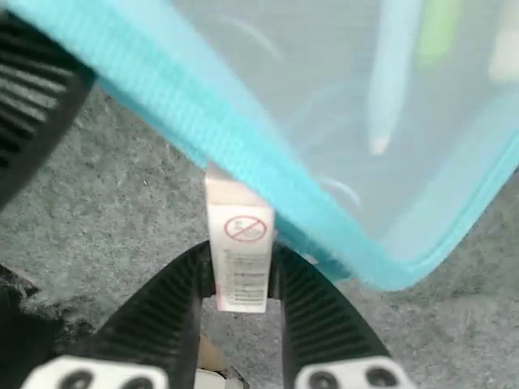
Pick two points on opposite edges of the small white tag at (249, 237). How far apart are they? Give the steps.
Real span ≈ 1.9 cm
Edges: (209, 240), (273, 236)
Span in pixels = √((273 - 209)² + (240 - 236)²) = 64 px
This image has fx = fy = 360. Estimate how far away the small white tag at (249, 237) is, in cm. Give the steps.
Distance = focal length × real span / span in pixels = 360 × 1.9 / 64 = 10.7 cm
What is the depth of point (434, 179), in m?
0.198
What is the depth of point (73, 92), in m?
0.078
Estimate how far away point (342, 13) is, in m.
0.164
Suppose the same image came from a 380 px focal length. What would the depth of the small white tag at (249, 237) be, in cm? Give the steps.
Distance = focal length × real span / span in pixels = 380 × 1.9 / 64 = 11.3 cm
